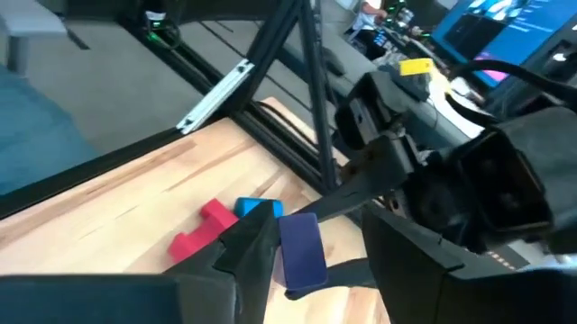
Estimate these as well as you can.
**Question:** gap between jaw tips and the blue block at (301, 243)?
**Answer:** Looks like 1.5 centimetres.

